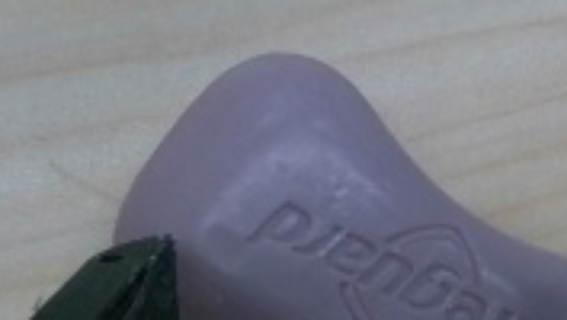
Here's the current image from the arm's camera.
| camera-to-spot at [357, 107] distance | 11.8 cm. |
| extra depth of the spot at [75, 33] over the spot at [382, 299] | 3.1 cm. |
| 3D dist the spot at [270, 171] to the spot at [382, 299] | 2.7 cm. |
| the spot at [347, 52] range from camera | 14.5 cm. |
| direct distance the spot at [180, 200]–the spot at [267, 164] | 1.8 cm. |
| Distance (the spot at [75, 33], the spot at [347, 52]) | 5.3 cm. |
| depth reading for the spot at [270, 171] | 11.1 cm. |
